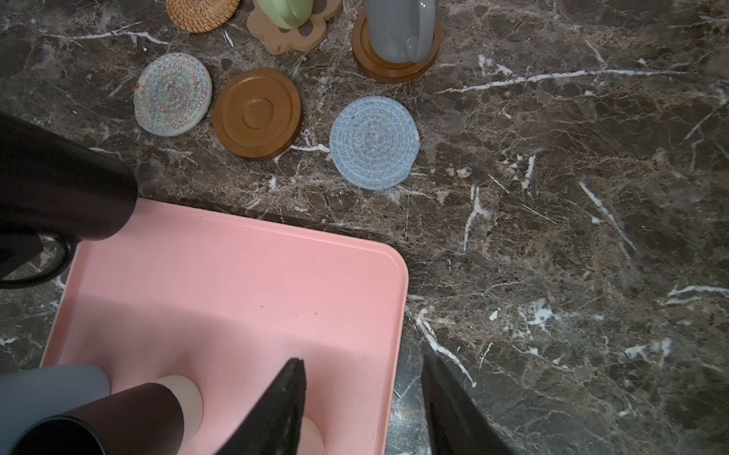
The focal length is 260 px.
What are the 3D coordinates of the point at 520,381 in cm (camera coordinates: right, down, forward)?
(15.6, 14.6, 25.4)

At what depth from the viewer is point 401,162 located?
0.954 feet

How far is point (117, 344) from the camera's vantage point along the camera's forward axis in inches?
11.27

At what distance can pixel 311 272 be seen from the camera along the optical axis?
282 millimetres

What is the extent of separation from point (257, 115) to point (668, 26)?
0.496m

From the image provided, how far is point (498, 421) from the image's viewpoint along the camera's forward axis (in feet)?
0.821

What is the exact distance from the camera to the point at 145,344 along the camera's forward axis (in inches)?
11.18

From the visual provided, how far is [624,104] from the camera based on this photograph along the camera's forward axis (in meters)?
0.288

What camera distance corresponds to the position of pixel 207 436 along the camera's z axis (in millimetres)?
265

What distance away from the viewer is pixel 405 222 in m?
0.286

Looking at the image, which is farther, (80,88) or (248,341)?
(80,88)

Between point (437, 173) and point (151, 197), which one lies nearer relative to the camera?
point (437, 173)

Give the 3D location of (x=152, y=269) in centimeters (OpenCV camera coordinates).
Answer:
(-24.6, 4.7, 29.6)

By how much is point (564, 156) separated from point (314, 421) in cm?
37.8

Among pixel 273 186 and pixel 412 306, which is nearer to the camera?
pixel 412 306

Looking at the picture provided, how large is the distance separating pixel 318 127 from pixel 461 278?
0.763 ft

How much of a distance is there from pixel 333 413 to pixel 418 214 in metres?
0.214

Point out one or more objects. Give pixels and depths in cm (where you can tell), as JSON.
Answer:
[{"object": "grey-blue coaster", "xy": [375, 142], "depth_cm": 29.6}, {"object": "black mug", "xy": [59, 185]}]
